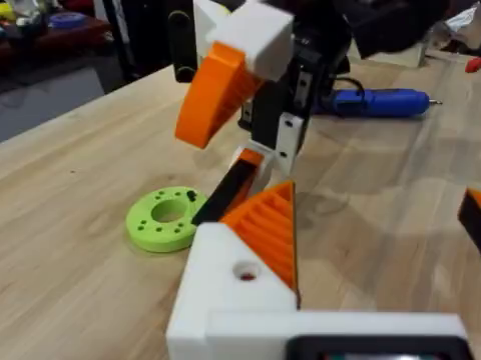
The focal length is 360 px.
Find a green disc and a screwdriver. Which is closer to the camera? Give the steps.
Green disc: pixel (161, 229), depth ≈ 38.1 cm
Screwdriver: pixel (373, 103), depth ≈ 59.5 cm
Compare the depths: 38.1 < 59.5
Closer to the camera: green disc
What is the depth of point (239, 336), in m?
0.107
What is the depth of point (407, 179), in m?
0.482
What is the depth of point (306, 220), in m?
0.417
